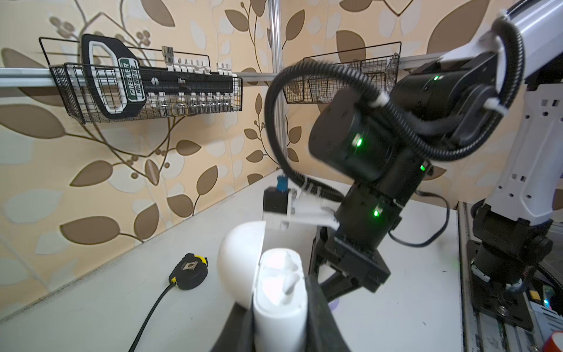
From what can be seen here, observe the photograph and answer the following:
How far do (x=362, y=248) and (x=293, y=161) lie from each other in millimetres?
844

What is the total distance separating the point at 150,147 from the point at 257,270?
0.625 meters

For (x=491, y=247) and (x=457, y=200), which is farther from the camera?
(x=457, y=200)

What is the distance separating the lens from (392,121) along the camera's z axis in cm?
16.1

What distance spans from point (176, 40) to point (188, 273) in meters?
0.594

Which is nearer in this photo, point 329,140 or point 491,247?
point 329,140

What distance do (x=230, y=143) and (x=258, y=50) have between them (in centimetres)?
37.9

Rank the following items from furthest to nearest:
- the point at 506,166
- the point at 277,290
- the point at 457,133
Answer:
the point at 506,166 → the point at 457,133 → the point at 277,290

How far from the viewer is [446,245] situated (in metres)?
0.481

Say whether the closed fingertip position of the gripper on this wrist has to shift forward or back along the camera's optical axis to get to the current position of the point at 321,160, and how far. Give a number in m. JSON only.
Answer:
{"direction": "forward", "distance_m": 0.084}

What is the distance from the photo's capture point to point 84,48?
1.071ft

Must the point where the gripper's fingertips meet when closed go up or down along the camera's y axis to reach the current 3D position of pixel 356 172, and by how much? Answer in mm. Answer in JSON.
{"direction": "up", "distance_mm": 54}

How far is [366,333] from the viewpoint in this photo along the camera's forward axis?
32.5 cm

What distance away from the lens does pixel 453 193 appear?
0.652 metres

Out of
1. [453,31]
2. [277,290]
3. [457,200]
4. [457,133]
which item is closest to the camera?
[277,290]

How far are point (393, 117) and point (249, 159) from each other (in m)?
0.762

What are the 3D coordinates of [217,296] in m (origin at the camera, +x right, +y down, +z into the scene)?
(-0.130, 0.231, 0.403)

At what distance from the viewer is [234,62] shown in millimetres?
736

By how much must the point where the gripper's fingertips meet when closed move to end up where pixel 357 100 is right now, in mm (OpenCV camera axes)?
(63, -109, 66)

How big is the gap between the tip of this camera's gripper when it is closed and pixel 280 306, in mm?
28

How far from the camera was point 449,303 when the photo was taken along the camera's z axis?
35.9cm

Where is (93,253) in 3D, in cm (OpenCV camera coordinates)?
(-48.7, 18.8, 50.7)

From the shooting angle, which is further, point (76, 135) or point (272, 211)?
point (76, 135)

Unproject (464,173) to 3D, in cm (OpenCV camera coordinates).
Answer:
(57.9, -0.9, 61.7)

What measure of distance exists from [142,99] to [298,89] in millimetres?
605

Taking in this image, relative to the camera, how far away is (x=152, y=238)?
613 mm

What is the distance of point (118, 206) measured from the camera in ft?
1.745
